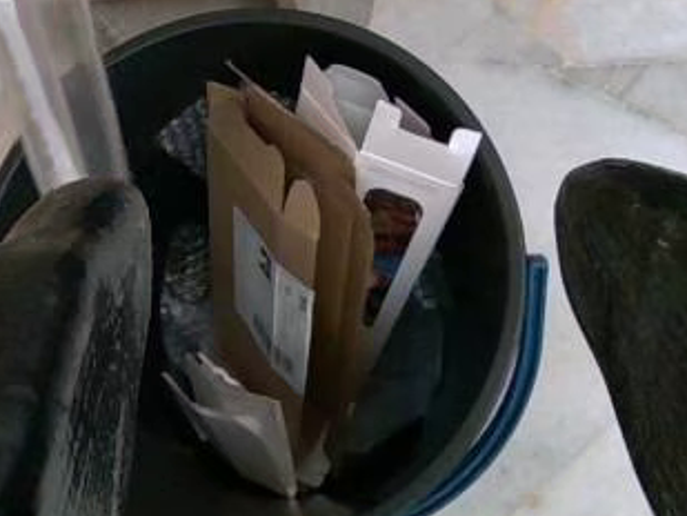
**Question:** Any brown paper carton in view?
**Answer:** yes

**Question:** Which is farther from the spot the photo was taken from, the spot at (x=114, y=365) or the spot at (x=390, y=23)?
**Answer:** the spot at (x=390, y=23)

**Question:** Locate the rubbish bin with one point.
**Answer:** (x=501, y=305)

